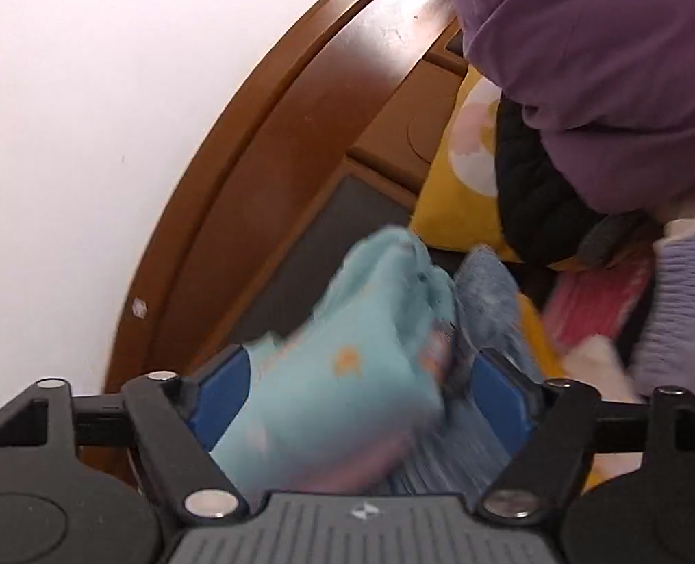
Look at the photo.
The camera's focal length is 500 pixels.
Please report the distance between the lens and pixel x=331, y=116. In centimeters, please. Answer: approx. 88.2 centimeters
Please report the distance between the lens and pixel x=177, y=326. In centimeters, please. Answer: approx. 84.6 centimeters
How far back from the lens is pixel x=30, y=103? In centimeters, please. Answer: approx. 79.9 centimeters
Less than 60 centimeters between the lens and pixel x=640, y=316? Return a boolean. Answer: true
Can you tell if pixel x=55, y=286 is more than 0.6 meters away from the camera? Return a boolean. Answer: true
